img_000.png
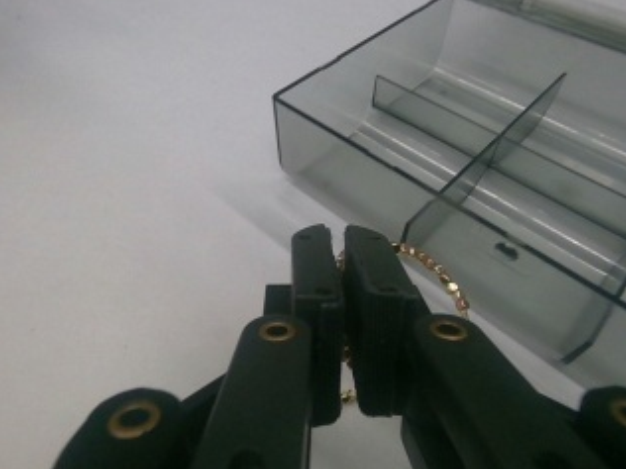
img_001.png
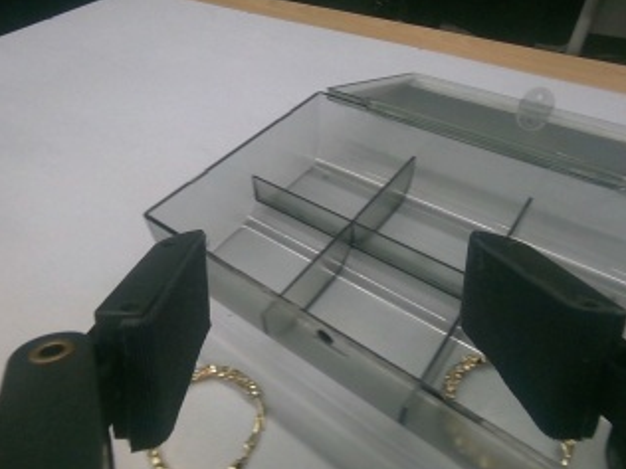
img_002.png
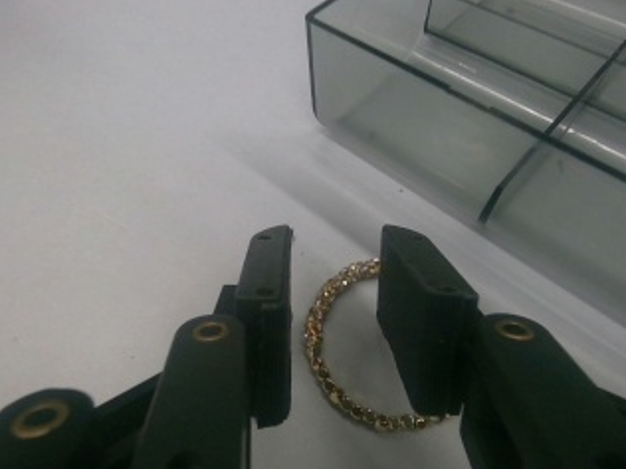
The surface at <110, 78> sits 16.9 cm from the camera.
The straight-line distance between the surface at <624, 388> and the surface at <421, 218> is 6.5 cm.
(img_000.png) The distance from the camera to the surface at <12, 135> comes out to 20.4 cm.
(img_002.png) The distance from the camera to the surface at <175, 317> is 11.7 cm.
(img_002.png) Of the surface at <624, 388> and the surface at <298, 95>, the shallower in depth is the surface at <624, 388>.
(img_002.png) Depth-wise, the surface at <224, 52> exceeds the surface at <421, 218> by 4.3 cm.
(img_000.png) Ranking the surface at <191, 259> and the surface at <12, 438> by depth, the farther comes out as the surface at <191, 259>.
